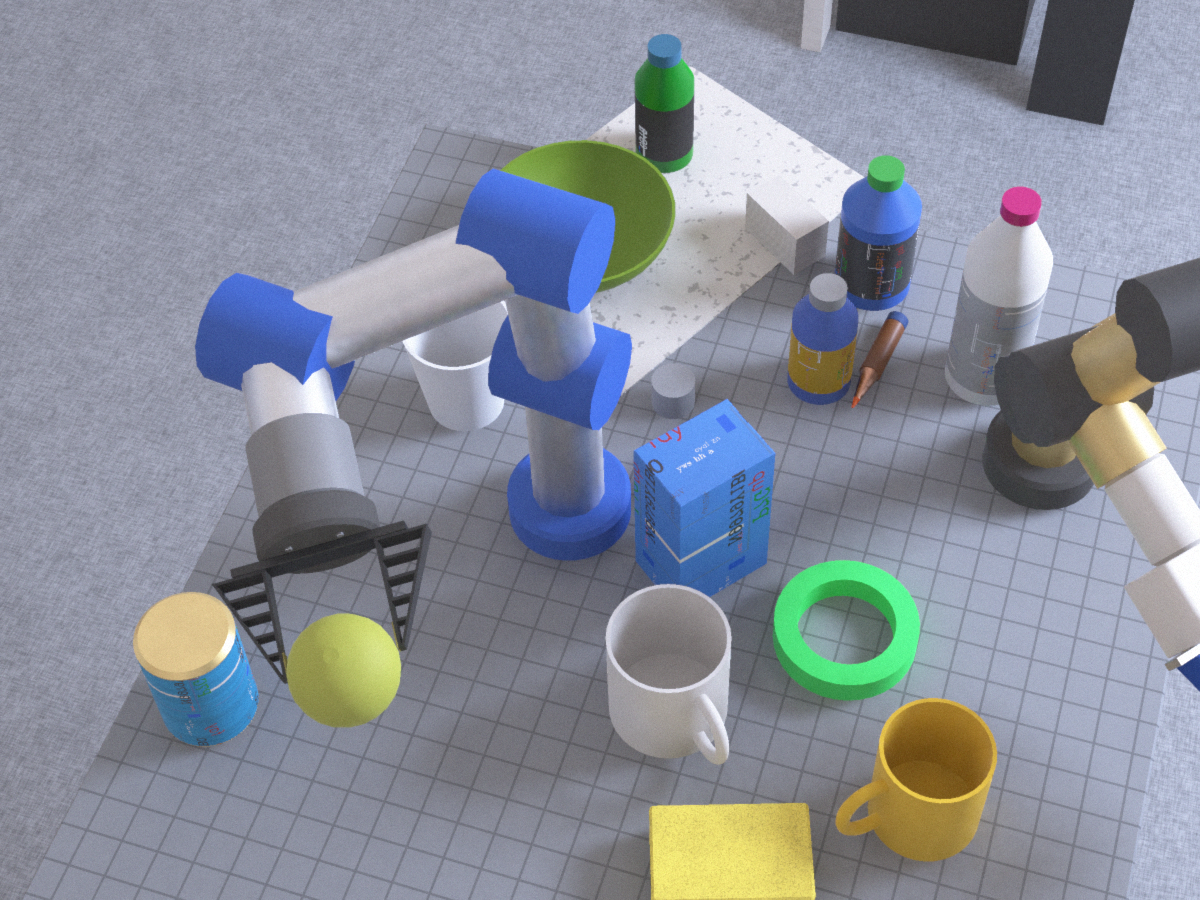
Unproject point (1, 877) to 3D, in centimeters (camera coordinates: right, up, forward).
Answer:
(-72.8, -52.0, 239.7)

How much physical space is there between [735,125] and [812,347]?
0.340 metres

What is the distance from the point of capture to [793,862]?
1384 mm

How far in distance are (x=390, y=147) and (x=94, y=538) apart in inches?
32.08

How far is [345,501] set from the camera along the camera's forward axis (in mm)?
1248

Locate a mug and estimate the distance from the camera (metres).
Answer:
(931, 767), 1.464 metres

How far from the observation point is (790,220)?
1.729m

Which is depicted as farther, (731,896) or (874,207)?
(874,207)

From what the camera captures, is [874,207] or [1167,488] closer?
[1167,488]

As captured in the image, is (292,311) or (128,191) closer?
(292,311)

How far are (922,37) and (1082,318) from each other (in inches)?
62.01

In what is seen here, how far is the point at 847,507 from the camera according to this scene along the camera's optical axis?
1.607 meters

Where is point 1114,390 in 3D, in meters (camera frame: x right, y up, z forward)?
(0.351, 0.041, 1.344)

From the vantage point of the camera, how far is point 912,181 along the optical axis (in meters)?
3.036

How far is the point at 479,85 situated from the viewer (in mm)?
3185

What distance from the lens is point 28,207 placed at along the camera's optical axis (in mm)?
3052

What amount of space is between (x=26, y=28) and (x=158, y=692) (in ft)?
7.062

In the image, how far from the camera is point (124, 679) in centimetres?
255.5
